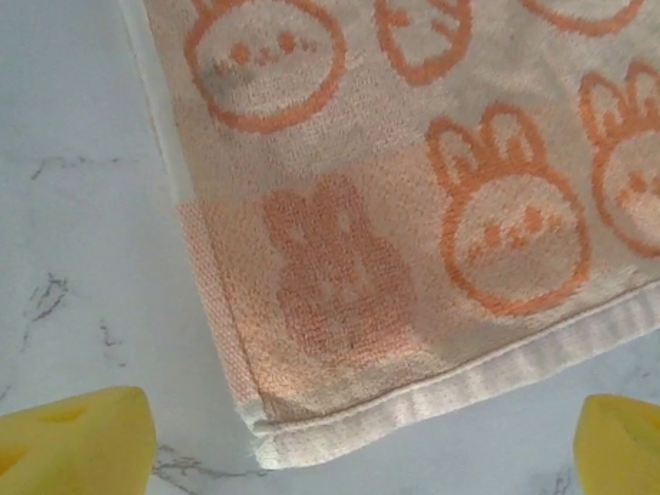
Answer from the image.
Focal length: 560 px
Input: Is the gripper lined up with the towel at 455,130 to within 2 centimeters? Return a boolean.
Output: False
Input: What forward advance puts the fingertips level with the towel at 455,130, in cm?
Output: 11.4
